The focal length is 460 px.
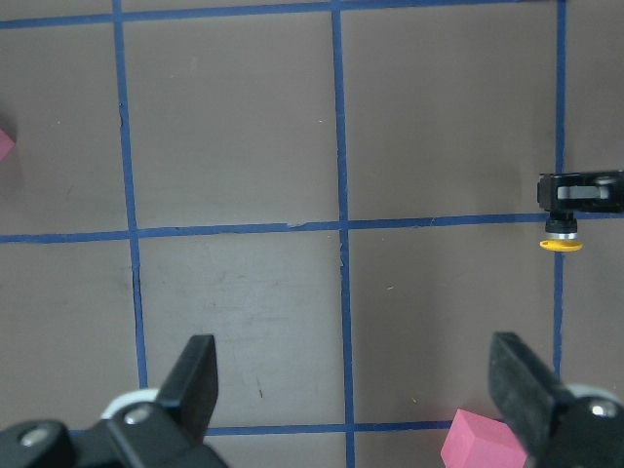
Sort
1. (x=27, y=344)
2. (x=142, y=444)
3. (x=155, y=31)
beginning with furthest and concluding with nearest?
(x=27, y=344)
(x=155, y=31)
(x=142, y=444)

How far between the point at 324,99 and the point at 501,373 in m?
0.407

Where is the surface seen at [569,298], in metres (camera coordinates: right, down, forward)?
(0.280, 0.075, 0.509)

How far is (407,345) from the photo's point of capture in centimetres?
51.7

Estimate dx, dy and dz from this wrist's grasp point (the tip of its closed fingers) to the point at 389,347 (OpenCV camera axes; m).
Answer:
(0.068, 0.092, 0.359)

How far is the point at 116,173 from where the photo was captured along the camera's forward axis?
0.504 meters

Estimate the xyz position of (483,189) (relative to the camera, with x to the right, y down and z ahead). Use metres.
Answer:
(0.179, -0.047, 0.499)

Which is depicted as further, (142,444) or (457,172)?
(457,172)

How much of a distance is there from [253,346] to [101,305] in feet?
0.584

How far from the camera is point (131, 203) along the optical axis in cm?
50.7

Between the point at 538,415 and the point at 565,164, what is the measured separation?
0.458 m

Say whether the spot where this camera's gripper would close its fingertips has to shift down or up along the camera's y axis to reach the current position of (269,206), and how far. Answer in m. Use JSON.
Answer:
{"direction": "up", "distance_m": 0.067}

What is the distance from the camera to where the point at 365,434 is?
0.528m

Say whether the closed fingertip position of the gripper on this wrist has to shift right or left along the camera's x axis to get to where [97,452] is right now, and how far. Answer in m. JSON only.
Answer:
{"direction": "left", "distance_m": 0.058}

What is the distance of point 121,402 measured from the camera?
52.6 cm

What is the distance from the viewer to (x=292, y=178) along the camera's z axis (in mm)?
502

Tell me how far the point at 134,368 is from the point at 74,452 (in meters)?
0.472

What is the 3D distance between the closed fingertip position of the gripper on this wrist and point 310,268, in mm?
352

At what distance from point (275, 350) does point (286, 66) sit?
31.5cm

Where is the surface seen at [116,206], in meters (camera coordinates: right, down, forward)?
(-0.226, -0.029, 0.508)

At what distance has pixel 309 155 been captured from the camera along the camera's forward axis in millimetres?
499

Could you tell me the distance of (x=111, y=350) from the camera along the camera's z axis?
0.523m

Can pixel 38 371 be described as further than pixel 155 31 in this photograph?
Yes

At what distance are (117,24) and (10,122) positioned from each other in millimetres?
161

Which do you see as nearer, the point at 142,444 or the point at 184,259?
the point at 142,444

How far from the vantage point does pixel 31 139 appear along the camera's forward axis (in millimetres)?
502

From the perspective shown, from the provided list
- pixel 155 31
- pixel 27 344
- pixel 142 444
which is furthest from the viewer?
pixel 27 344
